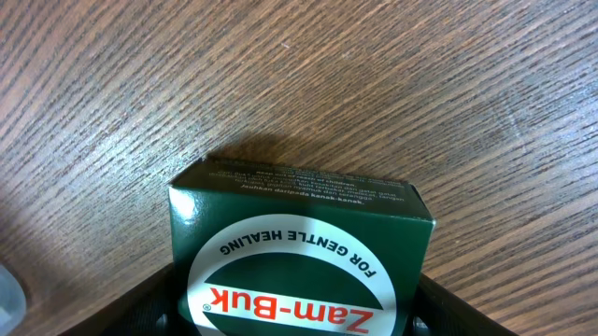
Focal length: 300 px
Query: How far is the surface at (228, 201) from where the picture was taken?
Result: 7.1 cm
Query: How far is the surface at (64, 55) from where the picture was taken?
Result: 9.4 cm
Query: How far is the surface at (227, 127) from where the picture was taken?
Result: 9.4 cm
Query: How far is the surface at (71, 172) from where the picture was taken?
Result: 10.7 cm
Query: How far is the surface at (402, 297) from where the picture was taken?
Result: 7.6 cm
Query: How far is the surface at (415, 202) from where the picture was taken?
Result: 7.8 cm
